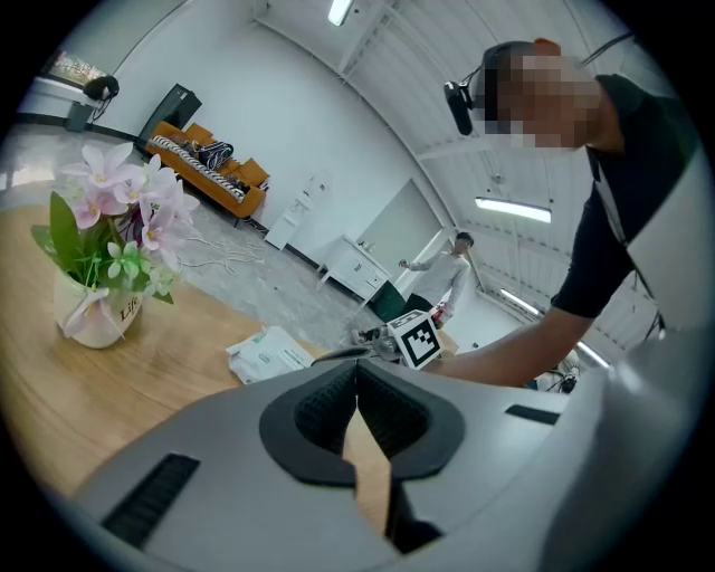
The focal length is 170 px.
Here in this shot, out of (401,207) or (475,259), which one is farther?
(475,259)

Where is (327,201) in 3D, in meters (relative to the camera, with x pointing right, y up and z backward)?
(-0.462, 1.305, -2.645)

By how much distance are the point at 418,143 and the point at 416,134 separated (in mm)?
176

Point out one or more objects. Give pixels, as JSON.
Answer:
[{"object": "pack", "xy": [268, 355]}]

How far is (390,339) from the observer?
0.842 ft

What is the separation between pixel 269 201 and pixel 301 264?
44.02 inches

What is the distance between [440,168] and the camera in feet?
8.687

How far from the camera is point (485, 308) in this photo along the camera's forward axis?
443.4 centimetres

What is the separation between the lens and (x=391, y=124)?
2.200 meters

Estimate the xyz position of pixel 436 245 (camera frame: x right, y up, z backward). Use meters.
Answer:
(2.007, 0.859, -3.909)

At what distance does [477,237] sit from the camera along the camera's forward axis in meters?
3.595

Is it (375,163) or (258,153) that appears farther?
(375,163)

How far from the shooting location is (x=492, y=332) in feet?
13.144

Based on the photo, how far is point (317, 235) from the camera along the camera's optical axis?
2.826 metres

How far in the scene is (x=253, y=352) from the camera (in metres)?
0.225

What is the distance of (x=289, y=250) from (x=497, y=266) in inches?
200.66

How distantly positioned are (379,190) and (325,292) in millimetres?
2068
